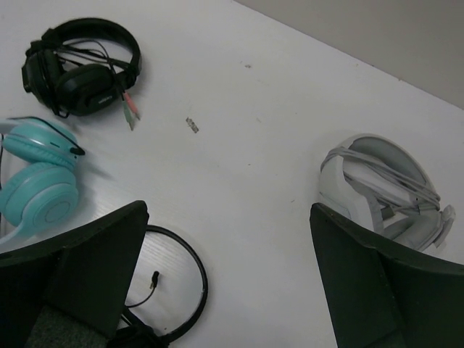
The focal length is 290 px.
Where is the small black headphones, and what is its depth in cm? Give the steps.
Position in the image: (84, 90)
Edge pixels: (25, 89), (137, 43)
Apparent span = √((137 - 25)² + (89 - 43)²) = 121 px
Actual span ≈ 18.0 cm
Distance from the camera = focal length × actual span / apparent span = 290 × 18.0 / 121 = 43.1 cm
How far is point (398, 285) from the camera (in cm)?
6.7
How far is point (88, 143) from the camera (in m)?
0.433
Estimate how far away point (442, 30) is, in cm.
48.1
